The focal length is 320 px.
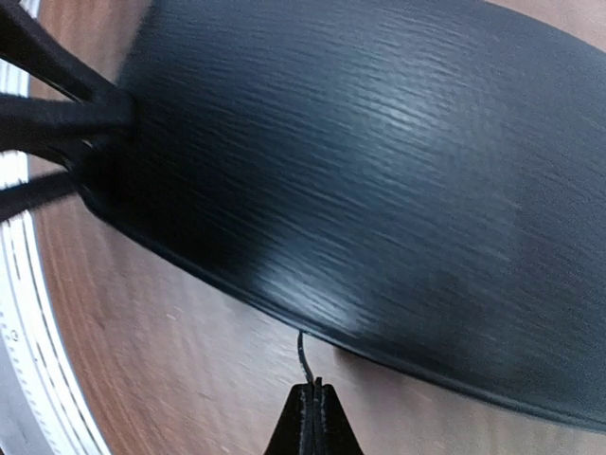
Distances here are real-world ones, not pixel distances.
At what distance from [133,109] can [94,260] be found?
0.297 feet

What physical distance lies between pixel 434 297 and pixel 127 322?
13.9cm

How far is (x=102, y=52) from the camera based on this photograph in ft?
0.428

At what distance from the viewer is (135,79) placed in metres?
0.122

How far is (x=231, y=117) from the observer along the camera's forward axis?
11.0cm

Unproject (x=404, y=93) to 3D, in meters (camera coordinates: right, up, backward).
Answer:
(0.031, 0.042, -0.093)

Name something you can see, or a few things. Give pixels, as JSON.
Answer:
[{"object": "thin black strand", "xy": [301, 354]}]

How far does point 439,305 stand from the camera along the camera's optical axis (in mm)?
96

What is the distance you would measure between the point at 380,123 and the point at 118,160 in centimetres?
10.9

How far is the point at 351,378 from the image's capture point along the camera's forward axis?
10.8 centimetres

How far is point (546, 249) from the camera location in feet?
0.276

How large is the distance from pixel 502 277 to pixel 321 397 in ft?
0.220

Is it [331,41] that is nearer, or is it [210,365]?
[331,41]

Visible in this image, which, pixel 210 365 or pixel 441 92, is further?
pixel 210 365

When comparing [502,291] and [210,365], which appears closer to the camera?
[502,291]

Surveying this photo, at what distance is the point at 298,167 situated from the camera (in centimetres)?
10.4

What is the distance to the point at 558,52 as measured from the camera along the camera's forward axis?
0.253 feet

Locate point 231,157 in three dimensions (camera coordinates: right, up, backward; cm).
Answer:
(-2.7, 2.4, -11.1)
